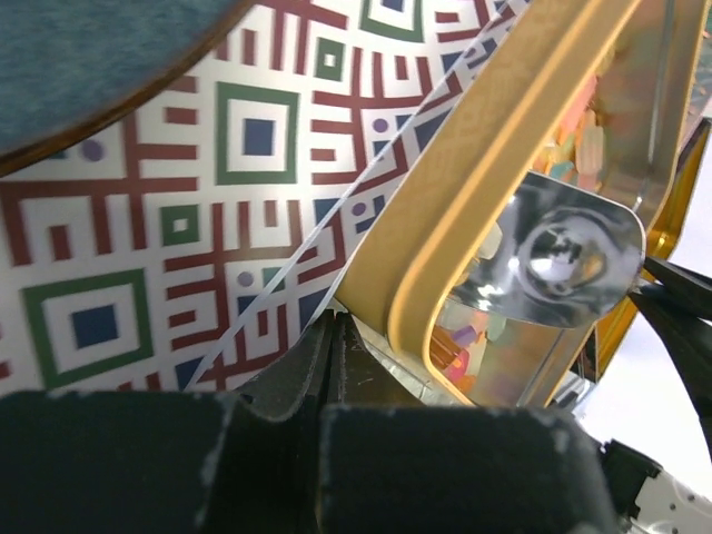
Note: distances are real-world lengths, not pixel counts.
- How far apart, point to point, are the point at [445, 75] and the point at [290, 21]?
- 5.7 cm
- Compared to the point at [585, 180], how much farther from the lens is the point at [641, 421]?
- 49.2 cm
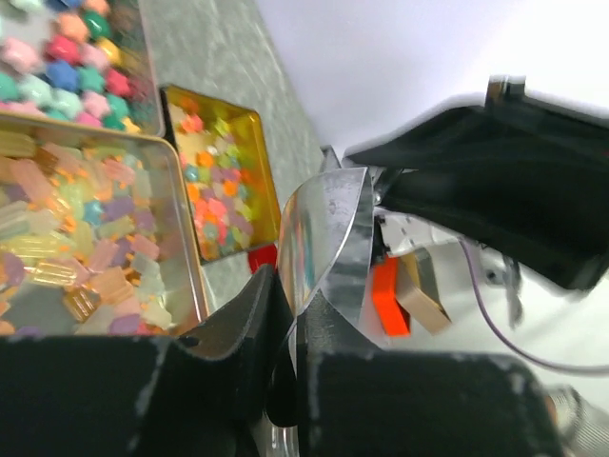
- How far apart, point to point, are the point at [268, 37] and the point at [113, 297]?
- 56.6 cm
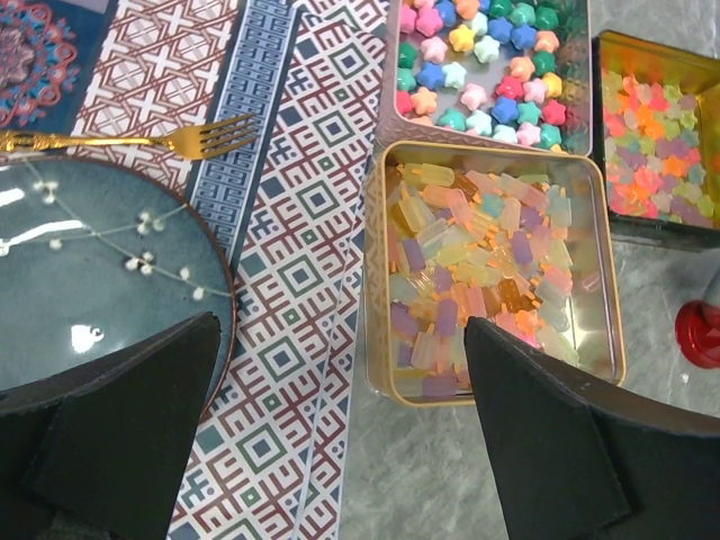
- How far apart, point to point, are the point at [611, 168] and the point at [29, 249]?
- 46.9 cm
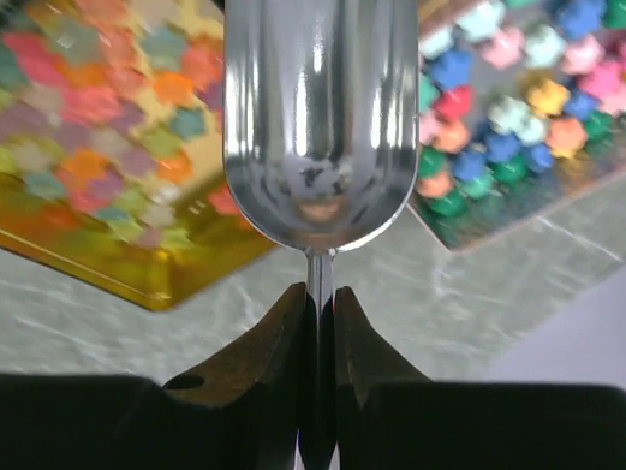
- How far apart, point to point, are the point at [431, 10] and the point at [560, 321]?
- 50.7 cm
